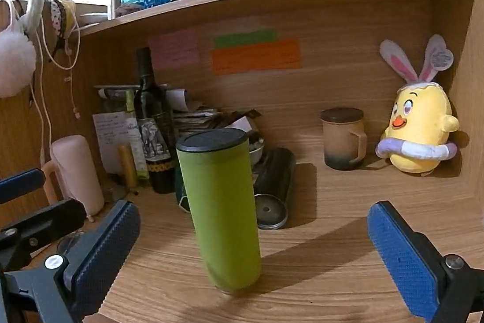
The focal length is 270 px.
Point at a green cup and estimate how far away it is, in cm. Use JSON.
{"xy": [214, 160], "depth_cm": 21.5}
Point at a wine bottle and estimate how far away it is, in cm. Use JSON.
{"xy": [153, 112], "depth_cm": 49.0}
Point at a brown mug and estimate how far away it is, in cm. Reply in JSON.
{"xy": [344, 128], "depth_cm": 50.5}
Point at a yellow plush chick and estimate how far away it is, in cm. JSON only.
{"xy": [423, 120], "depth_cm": 41.3}
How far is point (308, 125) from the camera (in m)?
0.62
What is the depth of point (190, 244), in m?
0.36
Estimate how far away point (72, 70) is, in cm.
48.8
